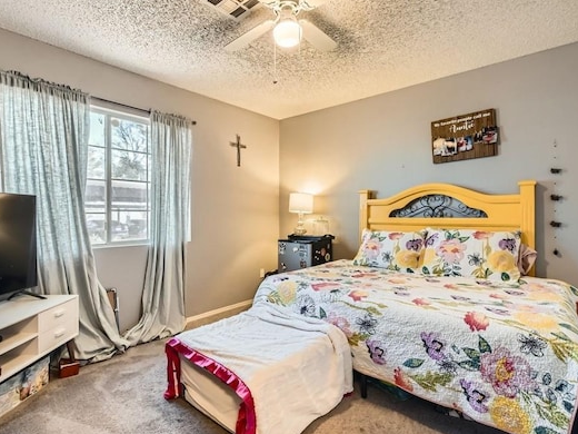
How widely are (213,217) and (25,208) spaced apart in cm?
188

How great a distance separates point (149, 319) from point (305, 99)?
3018mm

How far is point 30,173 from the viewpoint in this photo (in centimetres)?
238

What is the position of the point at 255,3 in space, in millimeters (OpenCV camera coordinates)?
(-223, -1380, 2035)

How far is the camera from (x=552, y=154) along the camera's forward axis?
278cm

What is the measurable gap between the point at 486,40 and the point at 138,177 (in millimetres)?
3357

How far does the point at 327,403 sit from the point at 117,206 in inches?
99.6

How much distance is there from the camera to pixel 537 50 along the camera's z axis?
2802 mm

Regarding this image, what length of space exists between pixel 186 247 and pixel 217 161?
1103mm

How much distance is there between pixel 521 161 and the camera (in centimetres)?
292

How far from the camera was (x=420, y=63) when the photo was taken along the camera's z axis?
9.83ft

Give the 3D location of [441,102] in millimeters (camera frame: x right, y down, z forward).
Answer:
(1577, -1182, 3328)

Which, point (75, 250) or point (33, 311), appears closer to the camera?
point (33, 311)

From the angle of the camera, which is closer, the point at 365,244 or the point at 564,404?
the point at 564,404

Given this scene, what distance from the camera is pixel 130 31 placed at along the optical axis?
2.38 m

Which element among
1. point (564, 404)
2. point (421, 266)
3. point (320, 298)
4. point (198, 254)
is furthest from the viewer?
point (198, 254)

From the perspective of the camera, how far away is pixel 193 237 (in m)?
3.65

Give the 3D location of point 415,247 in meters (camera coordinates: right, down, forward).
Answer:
(1.17, 0.28, 3.02)

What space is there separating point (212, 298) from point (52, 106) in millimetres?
2516

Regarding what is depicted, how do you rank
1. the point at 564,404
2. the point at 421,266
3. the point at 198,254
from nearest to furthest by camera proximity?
the point at 564,404 → the point at 421,266 → the point at 198,254

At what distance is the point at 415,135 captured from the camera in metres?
3.51

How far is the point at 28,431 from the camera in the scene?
1756mm

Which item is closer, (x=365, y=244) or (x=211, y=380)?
(x=211, y=380)
